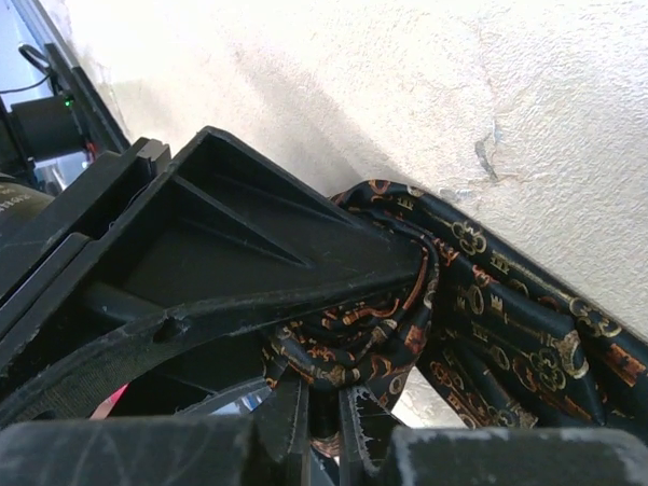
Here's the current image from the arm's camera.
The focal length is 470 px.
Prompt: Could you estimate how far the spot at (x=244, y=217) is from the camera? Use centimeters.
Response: 14.1cm.

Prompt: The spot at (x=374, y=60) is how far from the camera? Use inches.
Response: 5.8in.

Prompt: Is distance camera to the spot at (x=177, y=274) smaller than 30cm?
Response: Yes.

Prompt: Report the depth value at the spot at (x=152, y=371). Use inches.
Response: 6.2in.

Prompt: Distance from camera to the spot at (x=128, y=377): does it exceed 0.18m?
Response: No.

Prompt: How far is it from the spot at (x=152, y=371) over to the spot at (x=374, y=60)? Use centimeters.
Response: 12.5cm.

